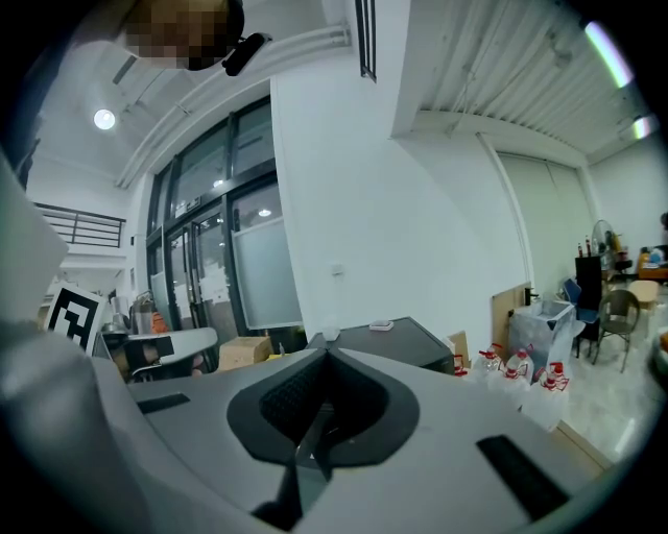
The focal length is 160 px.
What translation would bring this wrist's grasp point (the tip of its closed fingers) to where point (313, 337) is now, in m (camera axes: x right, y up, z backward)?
(-0.109, -0.345, -0.775)

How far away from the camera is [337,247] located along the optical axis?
1.259 metres

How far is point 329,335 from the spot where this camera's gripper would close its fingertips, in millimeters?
712

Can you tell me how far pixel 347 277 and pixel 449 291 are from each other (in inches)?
33.71

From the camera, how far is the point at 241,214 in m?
1.737

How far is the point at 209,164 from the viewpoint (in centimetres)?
178.3

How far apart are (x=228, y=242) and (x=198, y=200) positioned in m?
0.901

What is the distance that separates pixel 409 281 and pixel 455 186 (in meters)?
0.975

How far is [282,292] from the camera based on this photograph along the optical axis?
1637 mm

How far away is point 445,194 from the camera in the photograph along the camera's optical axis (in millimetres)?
1122

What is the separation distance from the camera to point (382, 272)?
1203 millimetres

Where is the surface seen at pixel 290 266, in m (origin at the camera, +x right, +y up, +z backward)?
(-0.448, 0.034, -1.624)

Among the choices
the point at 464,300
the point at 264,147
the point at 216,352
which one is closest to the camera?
the point at 464,300

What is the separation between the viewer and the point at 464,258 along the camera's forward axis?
109.5cm

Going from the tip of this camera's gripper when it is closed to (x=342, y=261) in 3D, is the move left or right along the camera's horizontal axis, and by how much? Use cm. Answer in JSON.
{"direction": "right", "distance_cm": 8.2}

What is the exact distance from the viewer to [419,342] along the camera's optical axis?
546mm

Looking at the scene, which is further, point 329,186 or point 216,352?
point 216,352

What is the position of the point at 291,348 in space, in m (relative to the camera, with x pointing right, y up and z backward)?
(-0.472, -0.899, -1.651)

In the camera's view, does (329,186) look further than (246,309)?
No

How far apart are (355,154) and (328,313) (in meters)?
1.421

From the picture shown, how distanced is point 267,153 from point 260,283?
160.5 centimetres

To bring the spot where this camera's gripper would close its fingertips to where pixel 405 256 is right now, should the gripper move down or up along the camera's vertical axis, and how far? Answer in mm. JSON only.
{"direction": "up", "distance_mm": 161}

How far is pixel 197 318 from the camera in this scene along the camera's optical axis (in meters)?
1.823

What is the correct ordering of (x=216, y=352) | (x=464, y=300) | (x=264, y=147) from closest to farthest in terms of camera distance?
(x=464, y=300) → (x=264, y=147) → (x=216, y=352)

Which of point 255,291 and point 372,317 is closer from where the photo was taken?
point 372,317

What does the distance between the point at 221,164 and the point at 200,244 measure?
47.12 inches

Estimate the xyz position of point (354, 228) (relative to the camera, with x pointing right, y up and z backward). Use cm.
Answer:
(16.8, 32.8, -124.0)
